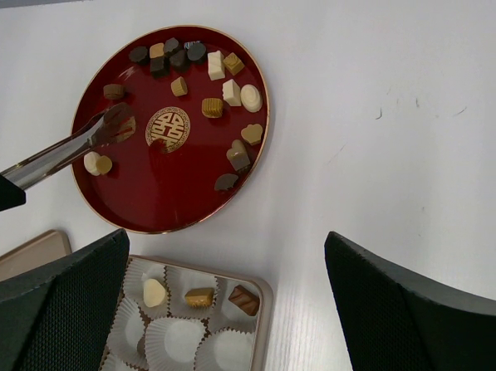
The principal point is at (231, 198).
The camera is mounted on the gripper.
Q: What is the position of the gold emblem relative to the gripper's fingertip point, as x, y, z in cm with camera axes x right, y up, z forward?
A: -8.7, 12.1, 31.3
